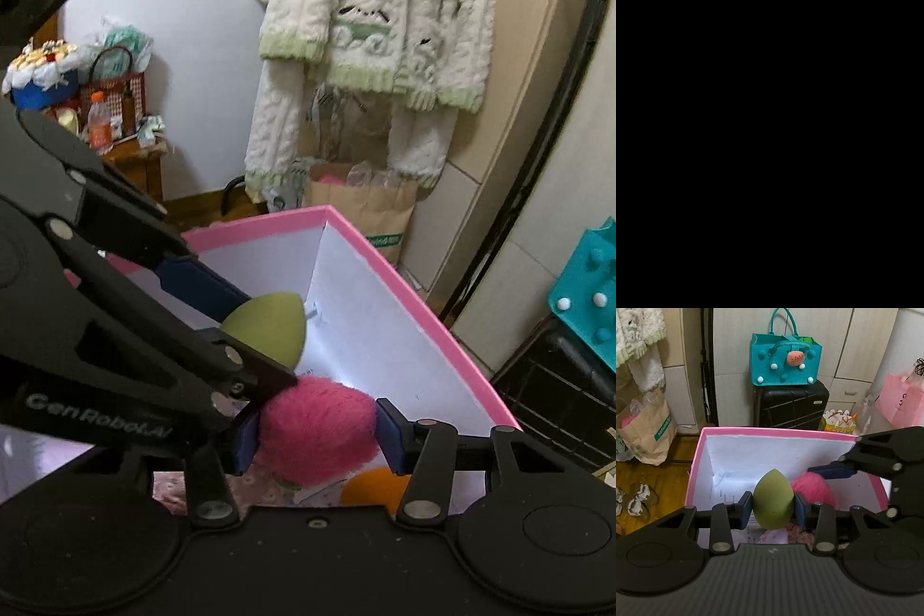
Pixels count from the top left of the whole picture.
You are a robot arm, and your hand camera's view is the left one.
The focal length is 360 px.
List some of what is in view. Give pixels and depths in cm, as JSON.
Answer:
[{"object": "box", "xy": [370, 256], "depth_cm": 20.3}, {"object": "sponge", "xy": [270, 324], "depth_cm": 13.7}, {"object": "fluffy pink pom-pom", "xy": [318, 431], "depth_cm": 12.9}]

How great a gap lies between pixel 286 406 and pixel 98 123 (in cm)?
92.0

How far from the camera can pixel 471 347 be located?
3.208 ft

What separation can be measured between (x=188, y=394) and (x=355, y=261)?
163 mm

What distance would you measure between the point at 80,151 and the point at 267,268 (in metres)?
0.139

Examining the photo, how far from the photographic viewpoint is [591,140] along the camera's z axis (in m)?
0.488

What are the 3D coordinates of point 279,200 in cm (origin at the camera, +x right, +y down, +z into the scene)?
(-9.3, -34.5, 109.9)

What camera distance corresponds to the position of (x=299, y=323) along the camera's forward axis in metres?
0.145

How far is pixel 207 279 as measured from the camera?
14.0 centimetres

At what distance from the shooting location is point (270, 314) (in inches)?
5.52

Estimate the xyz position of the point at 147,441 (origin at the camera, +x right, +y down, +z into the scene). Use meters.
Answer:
(-0.032, 0.026, 0.062)

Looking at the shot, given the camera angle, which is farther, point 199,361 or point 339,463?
point 339,463

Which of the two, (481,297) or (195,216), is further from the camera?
(195,216)

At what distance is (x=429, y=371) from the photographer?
7.11 inches

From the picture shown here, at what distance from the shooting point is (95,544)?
0.139ft

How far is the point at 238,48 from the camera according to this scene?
96.9cm

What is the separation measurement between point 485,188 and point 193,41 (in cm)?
103.6
